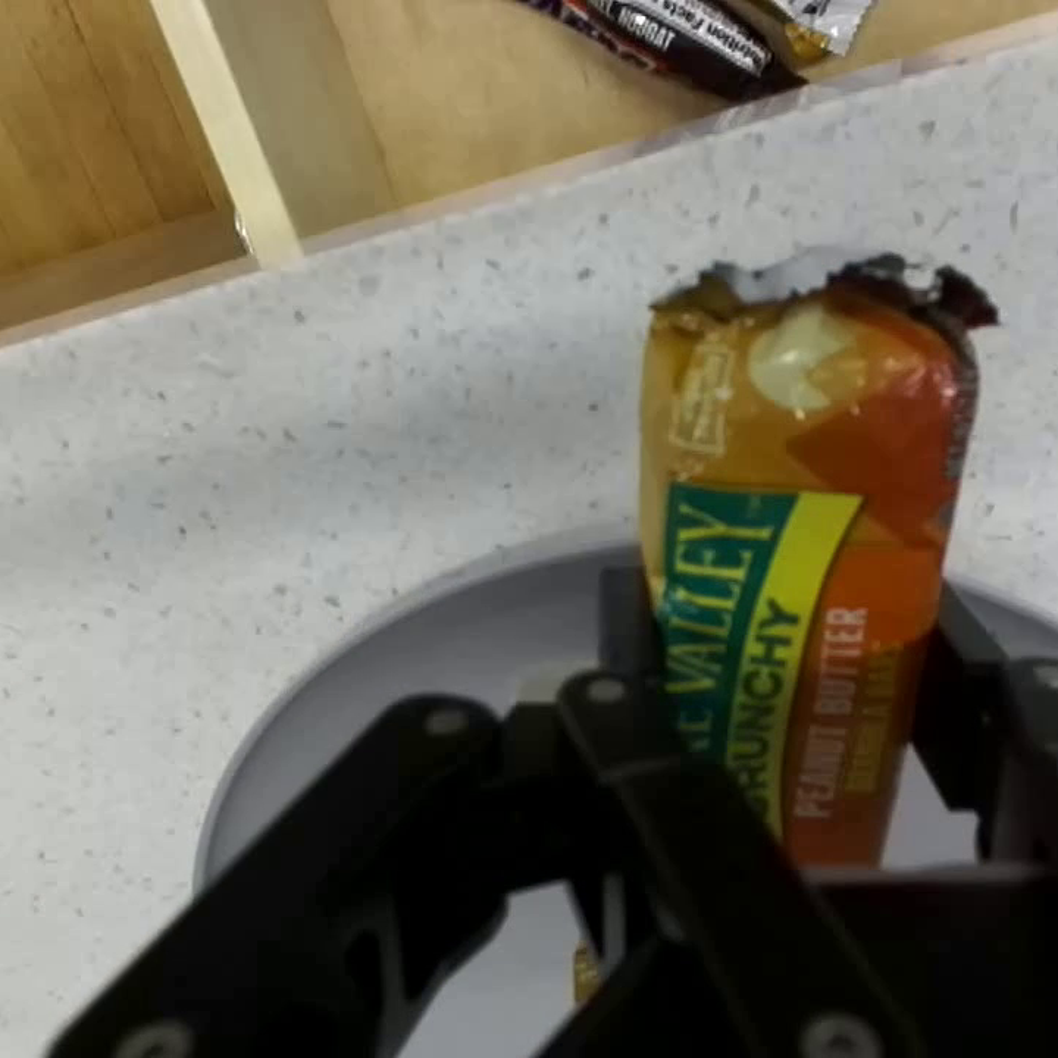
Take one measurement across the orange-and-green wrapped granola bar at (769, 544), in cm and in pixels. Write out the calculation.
Real span ~ 4.0 cm
Opposite edges: (638, 518), (942, 580)
Apparent span = sqrt((942 - 638)**2 + (580 - 518)**2) = 310 px
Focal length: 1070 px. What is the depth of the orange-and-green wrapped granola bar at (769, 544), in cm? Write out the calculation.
Depth = focal length * real span / apparent span = 1070 * 4.0 / 310 = 13.8 cm
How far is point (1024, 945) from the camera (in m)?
0.087
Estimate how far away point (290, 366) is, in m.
0.221
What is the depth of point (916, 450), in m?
0.128
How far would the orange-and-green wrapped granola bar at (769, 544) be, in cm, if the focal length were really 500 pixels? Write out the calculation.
Depth = focal length * real span / apparent span = 500 * 4.0 / 310 = 6.5 cm
